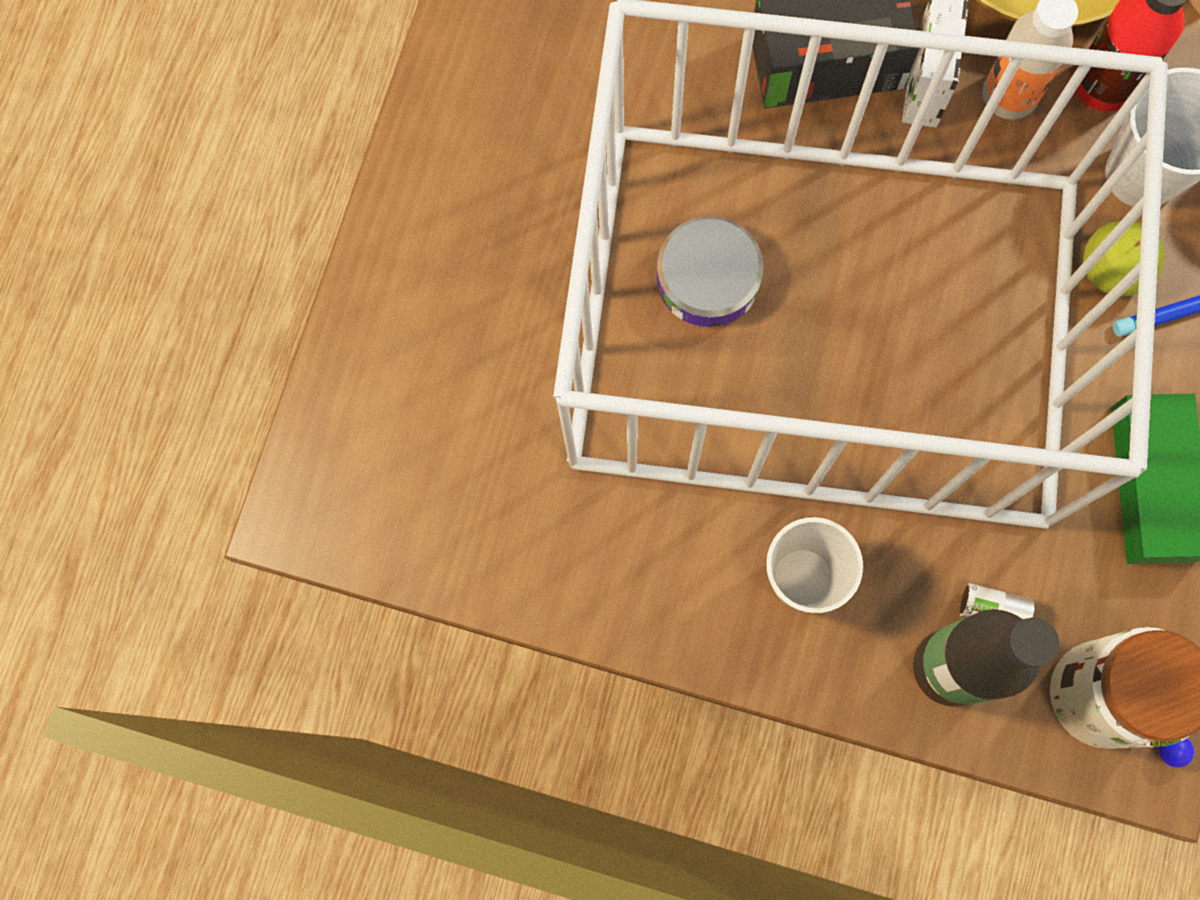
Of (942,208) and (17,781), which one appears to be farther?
(17,781)

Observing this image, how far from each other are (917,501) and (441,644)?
3.352 feet

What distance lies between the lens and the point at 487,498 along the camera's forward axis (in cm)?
113.9

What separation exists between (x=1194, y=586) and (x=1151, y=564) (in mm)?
36

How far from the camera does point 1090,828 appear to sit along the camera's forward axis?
1924 millimetres

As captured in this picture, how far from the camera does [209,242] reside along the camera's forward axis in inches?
83.96

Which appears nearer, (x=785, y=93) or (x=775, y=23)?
(x=775, y=23)

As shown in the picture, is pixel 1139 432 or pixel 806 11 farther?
pixel 806 11

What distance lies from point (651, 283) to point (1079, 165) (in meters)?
0.35

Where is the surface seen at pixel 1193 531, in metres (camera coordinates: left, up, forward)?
(-0.450, -0.062, 1.083)

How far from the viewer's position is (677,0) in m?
1.23

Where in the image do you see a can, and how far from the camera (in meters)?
(709,271), 1.139 meters

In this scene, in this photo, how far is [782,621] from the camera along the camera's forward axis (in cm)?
111.3

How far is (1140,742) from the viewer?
98.0 centimetres

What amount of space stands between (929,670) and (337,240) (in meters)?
0.59

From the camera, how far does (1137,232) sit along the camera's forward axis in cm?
111.8

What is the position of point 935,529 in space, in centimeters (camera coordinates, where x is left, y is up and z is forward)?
(-26.4, -6.3, 112.6)

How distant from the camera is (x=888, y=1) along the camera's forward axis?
3.760 ft

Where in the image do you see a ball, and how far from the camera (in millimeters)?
(1177, 753), 1061 millimeters
